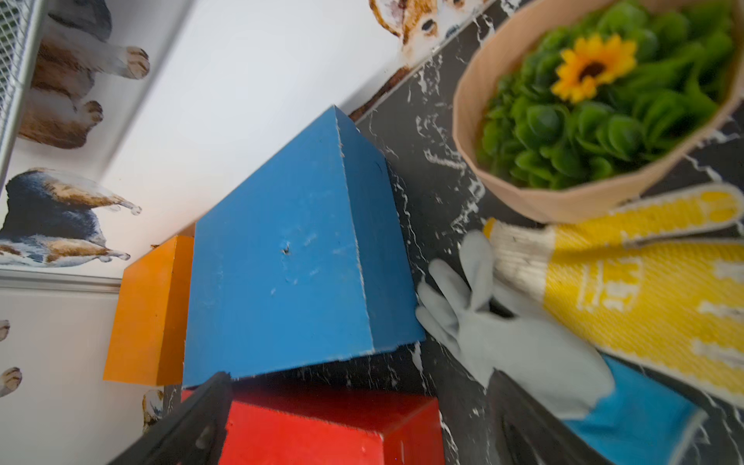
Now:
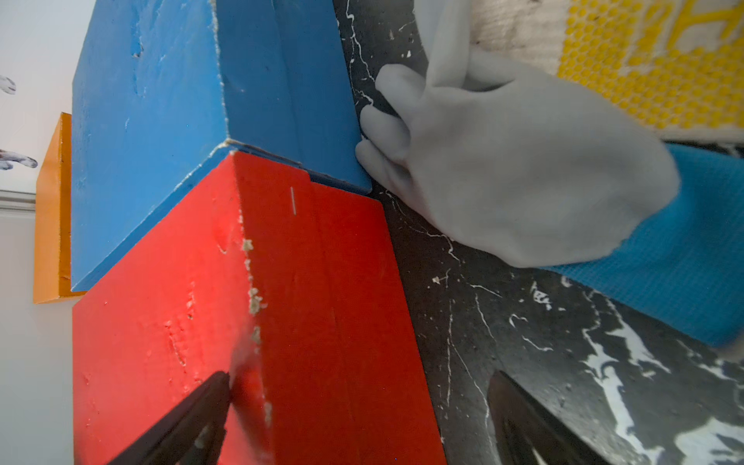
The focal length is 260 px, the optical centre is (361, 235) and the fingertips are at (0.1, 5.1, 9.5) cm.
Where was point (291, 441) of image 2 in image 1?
out of view
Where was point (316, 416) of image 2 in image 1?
out of view
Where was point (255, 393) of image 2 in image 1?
out of view
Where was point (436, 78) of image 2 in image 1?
[476, 307]
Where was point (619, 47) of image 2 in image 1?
[575, 296]
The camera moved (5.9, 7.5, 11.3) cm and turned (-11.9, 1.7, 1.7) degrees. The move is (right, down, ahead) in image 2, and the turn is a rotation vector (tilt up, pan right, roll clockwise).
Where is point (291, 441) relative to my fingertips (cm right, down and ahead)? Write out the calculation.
Same point in image 1: out of view, so can't triangulate
Estimated depth ≈ 8.7 cm
Right of the camera ≈ -2.3 cm
Down from the camera ≈ 6.4 cm
Offset = (right, down, depth) - fingertips = (-2.3, 6.4, 8.7) - (0.1, 5.1, 9.5) = (-2.4, 1.3, -0.8) cm
Between the fingers? maybe
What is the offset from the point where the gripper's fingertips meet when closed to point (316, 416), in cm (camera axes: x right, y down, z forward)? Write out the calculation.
Same point in image 1: out of view, so can't triangulate
Estimated depth ≈ 9.7 cm
Right of the camera ≈ -1.7 cm
Down from the camera ≈ 6.3 cm
Offset = (right, down, depth) - fingertips = (-1.7, 6.3, 9.7) - (0.1, 5.1, 9.5) = (-1.8, 1.2, 0.2) cm
Between the fingers? maybe
